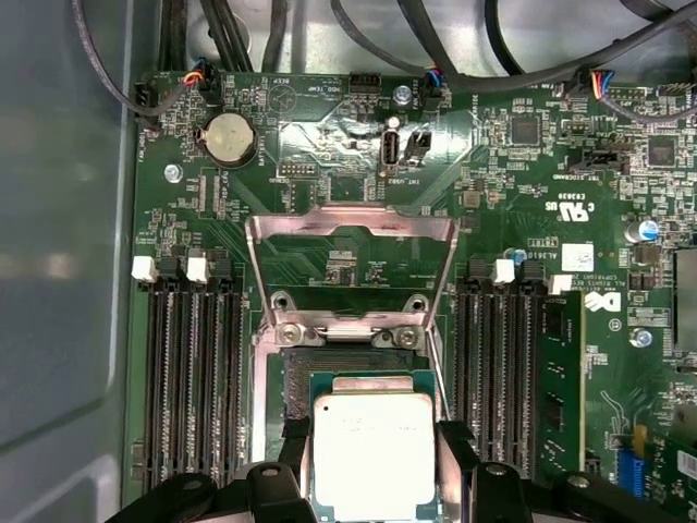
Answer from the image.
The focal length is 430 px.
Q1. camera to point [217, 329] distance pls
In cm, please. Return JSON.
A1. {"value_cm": 17.4}

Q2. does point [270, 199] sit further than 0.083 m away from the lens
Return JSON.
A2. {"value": true}

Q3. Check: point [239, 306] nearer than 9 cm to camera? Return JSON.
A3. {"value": false}

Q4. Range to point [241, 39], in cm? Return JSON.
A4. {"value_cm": 19.3}

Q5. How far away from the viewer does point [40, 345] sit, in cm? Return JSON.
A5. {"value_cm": 12.9}

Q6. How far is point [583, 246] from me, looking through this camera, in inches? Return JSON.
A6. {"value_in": 7.0}

